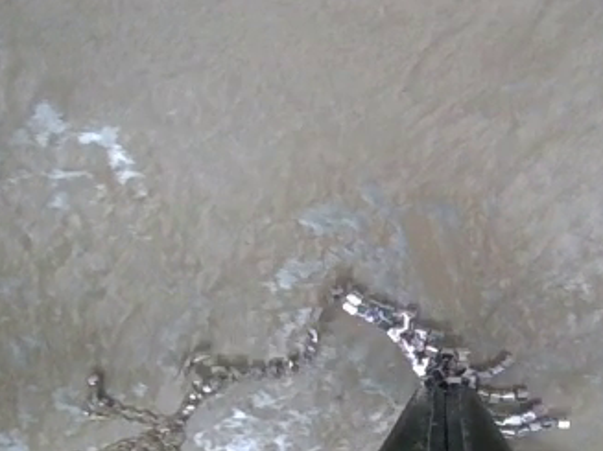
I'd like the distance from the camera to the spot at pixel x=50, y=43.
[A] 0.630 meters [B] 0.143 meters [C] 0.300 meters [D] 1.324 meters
B
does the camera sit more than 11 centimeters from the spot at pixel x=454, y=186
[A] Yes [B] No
A
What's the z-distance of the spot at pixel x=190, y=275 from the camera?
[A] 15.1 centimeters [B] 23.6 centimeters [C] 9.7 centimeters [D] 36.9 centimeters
A
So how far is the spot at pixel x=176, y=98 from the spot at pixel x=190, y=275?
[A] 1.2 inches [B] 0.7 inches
A
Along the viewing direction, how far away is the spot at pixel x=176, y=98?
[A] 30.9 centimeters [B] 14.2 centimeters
B
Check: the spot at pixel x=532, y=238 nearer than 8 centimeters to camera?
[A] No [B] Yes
A
